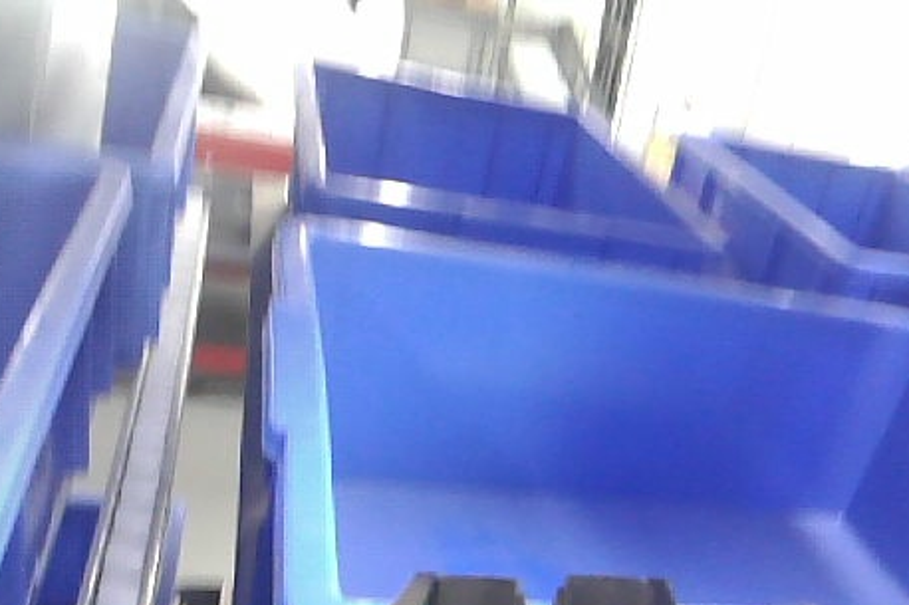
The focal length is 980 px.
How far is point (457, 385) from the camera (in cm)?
63.0
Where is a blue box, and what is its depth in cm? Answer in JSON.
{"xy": [407, 153], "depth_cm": 108.5}
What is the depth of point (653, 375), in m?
0.663
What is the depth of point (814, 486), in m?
0.729
